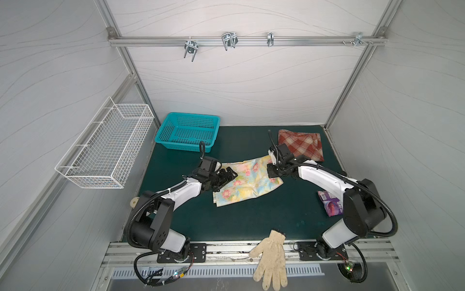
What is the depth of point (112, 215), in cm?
79.5
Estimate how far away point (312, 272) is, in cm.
71.3
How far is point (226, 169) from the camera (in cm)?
84.1
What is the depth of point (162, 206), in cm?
45.0
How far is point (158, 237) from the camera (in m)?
0.432
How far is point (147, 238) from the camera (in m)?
0.430
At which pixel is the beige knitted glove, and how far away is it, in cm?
(271, 266), 71.9 cm
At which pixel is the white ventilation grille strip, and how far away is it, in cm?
(291, 269), 72.0 cm
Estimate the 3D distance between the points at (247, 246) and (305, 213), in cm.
32.1
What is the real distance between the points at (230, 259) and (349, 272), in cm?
49.8
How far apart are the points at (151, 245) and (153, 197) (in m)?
0.110
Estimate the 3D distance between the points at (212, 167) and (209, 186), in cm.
7.8
